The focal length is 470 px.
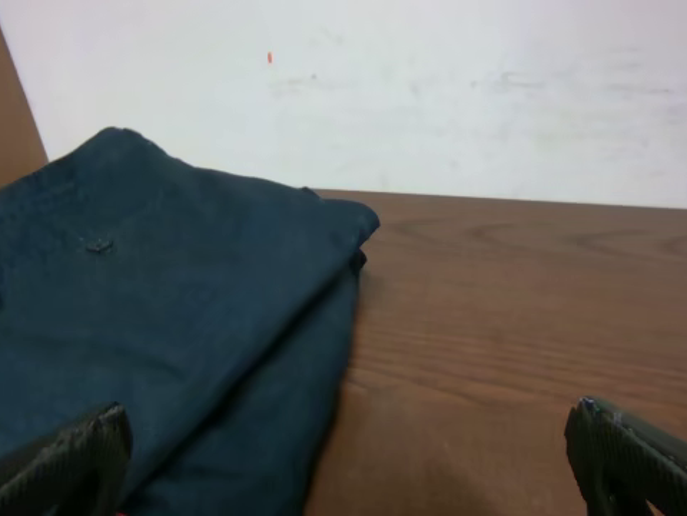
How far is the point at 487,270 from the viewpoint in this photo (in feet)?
1.479

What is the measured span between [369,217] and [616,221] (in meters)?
0.357

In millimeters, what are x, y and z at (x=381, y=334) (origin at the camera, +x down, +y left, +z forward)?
(61, -31, 373)

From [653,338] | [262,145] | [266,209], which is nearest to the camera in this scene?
[266,209]

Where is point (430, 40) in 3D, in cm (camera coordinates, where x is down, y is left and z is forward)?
(-24.2, -9.7, 51.6)

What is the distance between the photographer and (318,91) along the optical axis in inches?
22.41

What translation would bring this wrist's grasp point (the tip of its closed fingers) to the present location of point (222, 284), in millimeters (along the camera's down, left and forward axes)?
(-19, 69, 169)

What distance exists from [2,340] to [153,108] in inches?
18.25

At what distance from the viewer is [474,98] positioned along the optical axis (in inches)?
21.10

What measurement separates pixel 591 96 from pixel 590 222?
0.463ft

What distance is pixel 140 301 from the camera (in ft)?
0.838

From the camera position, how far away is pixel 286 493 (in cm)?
23.1

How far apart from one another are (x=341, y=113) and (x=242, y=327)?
397 mm

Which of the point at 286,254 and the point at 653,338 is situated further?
the point at 653,338

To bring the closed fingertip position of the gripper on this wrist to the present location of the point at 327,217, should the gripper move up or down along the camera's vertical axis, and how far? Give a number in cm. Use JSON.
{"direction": "up", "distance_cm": 6.2}

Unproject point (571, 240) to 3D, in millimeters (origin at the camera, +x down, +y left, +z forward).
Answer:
(-19, -247, 498)

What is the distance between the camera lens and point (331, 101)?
0.571 meters

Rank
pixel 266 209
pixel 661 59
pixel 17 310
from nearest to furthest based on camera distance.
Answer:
pixel 17 310 → pixel 266 209 → pixel 661 59

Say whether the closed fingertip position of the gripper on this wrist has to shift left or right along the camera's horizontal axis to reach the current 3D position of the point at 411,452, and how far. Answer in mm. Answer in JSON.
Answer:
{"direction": "right", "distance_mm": 41}

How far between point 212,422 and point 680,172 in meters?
0.579

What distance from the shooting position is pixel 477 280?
0.437 meters

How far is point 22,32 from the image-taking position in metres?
0.609

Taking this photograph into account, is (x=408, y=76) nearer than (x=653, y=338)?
No

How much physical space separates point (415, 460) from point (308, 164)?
430mm

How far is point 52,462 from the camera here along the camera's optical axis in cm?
7.1

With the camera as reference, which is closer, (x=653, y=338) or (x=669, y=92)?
(x=653, y=338)

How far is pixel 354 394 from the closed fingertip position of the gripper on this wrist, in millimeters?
234
